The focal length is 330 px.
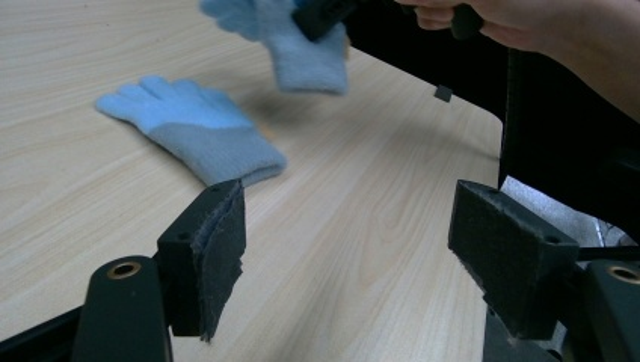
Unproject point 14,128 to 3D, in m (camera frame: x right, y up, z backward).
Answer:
(-0.180, 0.031, -0.191)

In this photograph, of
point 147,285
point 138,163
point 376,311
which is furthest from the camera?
point 138,163

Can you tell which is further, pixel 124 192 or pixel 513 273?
pixel 124 192

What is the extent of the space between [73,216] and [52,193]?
0.02 meters

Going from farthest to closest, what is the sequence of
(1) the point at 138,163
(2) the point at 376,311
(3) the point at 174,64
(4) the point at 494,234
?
(3) the point at 174,64 → (1) the point at 138,163 → (2) the point at 376,311 → (4) the point at 494,234

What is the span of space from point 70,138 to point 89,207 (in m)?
0.06

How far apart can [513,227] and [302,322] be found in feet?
0.36

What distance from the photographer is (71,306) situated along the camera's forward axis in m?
0.13

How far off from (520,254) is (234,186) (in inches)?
2.89

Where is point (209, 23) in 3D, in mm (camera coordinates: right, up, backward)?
(-135, 191, -394)

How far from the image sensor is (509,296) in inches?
2.99

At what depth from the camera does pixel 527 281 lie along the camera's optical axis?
0.07 metres

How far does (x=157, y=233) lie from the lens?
0.550 feet

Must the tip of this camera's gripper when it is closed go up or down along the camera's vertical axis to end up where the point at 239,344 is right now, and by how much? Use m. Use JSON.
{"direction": "down", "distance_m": 0.062}

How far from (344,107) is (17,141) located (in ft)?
0.82

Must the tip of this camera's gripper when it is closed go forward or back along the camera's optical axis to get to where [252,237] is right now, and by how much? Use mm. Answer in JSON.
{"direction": "forward", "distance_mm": 68}

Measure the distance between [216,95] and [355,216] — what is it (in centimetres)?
14.5

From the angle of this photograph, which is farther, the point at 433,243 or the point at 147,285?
the point at 433,243

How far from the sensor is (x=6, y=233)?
14.7 cm

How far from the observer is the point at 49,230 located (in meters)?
0.15

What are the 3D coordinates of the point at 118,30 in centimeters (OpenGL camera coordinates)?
(-19.7, 14.7, -31.7)

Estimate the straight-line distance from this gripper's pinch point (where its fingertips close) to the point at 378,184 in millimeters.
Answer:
141

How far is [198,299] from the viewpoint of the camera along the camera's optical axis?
69 millimetres

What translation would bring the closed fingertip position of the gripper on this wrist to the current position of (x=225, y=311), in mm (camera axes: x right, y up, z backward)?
(-53, -52, -35)

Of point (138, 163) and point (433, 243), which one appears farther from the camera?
point (433, 243)

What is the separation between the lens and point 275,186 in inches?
8.57

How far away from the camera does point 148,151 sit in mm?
209
